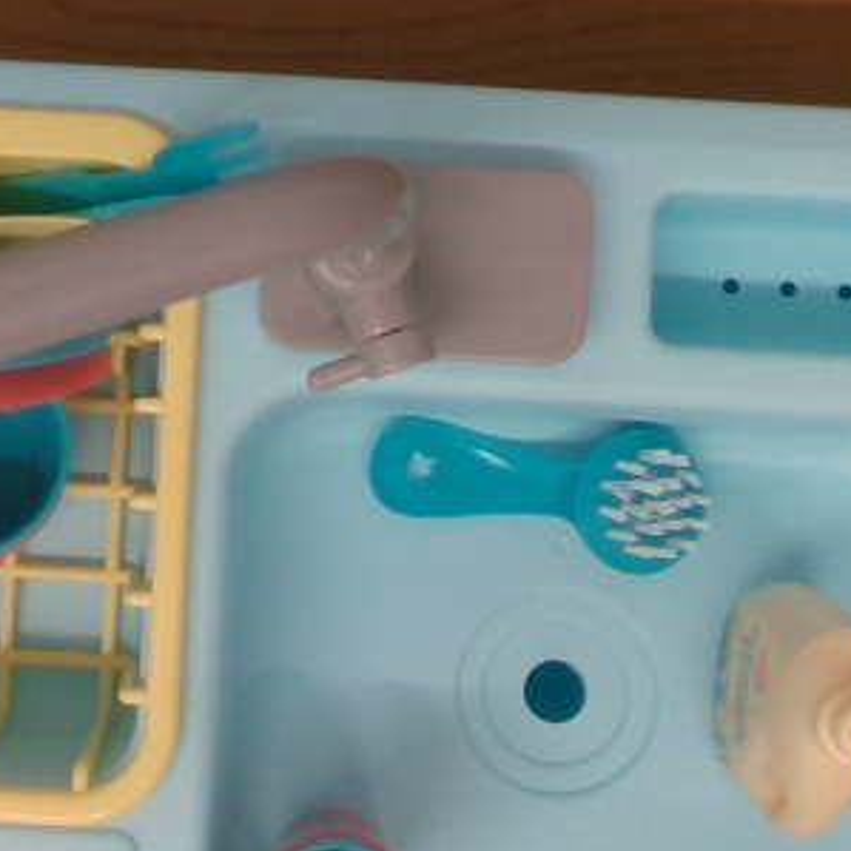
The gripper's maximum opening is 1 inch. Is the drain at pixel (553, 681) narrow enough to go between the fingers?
No.

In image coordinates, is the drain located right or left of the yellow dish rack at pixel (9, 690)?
Right.

